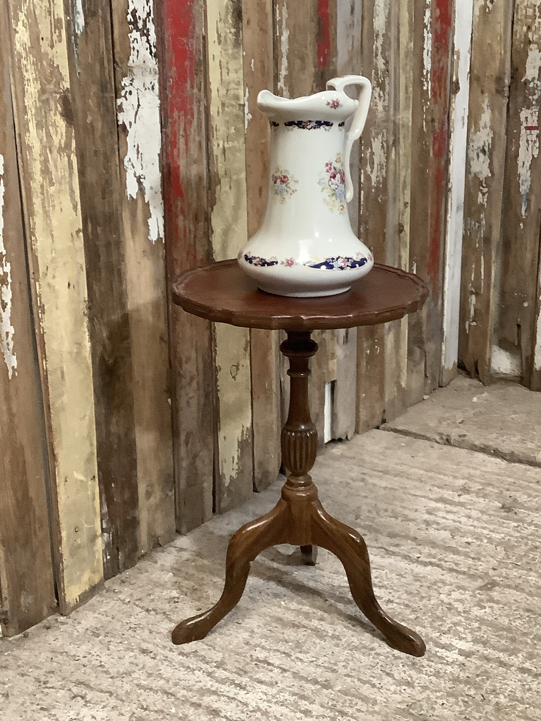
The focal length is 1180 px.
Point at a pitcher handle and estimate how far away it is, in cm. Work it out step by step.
Location: (355, 119)
Edge pixels: (348, 202), (355, 75)
Span in pixels = √((355 − 348)² + (202 − 75)²) = 127 px
Actual span ≈ 17.5 cm
Distance = focal length × actual span ÷ span in pixels = 1180 × 17.5 ÷ 127 = 162.6 cm
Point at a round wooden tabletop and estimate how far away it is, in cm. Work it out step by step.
Location: (298, 314)
Edge pixels: (175, 298), (423, 301)
Span in pixels = √((423 − 175)² + (301 − 298)²) = 248 px
Actual span ≈ 32.7 cm
Distance = focal length × actual span ÷ span in pixels = 1180 × 32.7 ÷ 248 = 155.6 cm
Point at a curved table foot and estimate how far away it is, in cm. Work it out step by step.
Location: (361, 578)
Edge pixels: (313, 503), (411, 654)
Span in pixels = √((411 − 313)² + (654 − 503)²) = 180 px
Actual span ≈ 25.7 cm
Distance = focal length × actual span ÷ span in pixels = 1180 × 25.7 ÷ 180 = 168.5 cm
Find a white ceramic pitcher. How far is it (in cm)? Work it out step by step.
Location: (309, 194)
Edge pixels: (298, 296), (329, 81)
Span in pixels = √((329 − 298)² + (296 − 81)²) = 217 px
Actual span ≈ 28.8 cm
Distance = focal length × actual span ÷ span in pixels = 1180 × 28.8 ÷ 217 = 156.6 cm
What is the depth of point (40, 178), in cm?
160.0
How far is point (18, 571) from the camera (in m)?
1.67
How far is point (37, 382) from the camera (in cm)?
165.7
